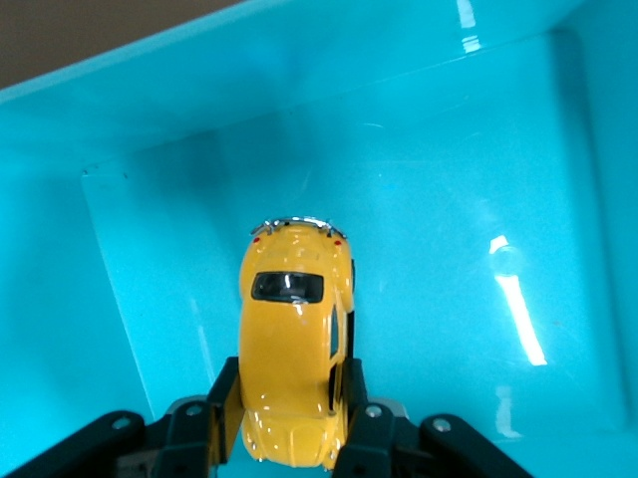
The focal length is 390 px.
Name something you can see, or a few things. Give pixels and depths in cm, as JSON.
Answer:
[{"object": "yellow beetle car", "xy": [292, 363], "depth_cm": 13.9}]

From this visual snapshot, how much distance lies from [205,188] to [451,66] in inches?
6.10

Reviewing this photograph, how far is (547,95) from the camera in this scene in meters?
0.19

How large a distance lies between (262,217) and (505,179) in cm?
13.9

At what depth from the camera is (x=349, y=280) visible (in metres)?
0.15

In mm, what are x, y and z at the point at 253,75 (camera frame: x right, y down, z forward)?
(-30, -72, 167)

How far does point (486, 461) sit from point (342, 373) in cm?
6.2

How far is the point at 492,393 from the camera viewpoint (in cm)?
22.9

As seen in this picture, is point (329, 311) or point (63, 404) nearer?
point (329, 311)

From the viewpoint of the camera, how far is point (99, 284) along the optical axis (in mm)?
255

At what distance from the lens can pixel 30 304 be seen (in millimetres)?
209

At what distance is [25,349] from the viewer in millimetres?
202

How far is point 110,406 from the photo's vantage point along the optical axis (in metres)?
0.24

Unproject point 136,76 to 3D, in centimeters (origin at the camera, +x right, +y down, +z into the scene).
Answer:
(-7.1, -6.3, 14.6)

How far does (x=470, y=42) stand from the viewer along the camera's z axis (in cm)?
18.2

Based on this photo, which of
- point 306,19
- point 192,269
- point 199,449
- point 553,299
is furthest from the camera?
point 192,269

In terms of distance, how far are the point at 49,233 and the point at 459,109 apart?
24.5cm

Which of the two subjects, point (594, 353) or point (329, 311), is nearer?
point (329, 311)
